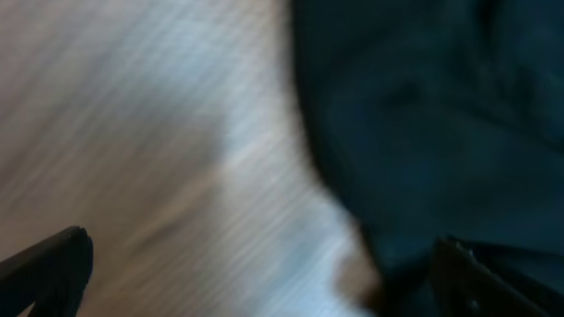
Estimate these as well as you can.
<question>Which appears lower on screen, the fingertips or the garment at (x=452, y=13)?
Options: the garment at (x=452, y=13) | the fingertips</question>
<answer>the fingertips</answer>
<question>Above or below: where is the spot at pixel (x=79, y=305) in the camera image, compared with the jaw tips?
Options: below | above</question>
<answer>below</answer>
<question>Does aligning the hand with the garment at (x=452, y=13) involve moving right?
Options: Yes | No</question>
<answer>Yes</answer>
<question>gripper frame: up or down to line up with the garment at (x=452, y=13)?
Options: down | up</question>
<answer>up</answer>
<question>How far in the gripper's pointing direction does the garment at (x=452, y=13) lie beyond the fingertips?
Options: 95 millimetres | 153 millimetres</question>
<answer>153 millimetres</answer>
